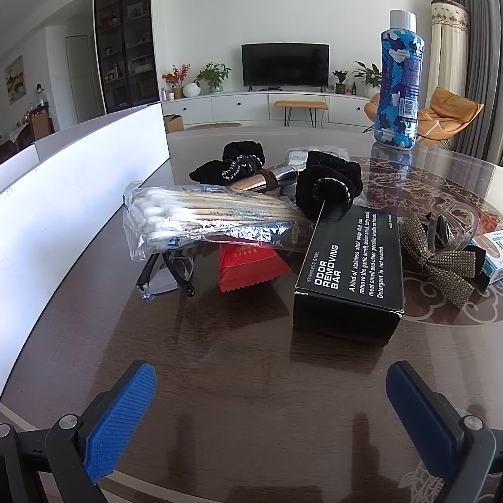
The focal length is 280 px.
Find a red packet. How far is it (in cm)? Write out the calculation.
Position in the image: (244, 265)
Opposite edges: (219, 267), (290, 268)
Apparent size = sqrt((290 - 219)**2 + (268 - 267)**2) = 71 px
Actual size ~ 4.4 cm
Distance = focal length * actual size / apparent size = 280 * 4.4 / 71 = 17.4 cm
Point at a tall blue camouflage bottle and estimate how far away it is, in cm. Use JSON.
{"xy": [396, 119], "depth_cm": 40.1}
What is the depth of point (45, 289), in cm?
17.2
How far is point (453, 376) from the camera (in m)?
0.131
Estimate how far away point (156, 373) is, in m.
0.141
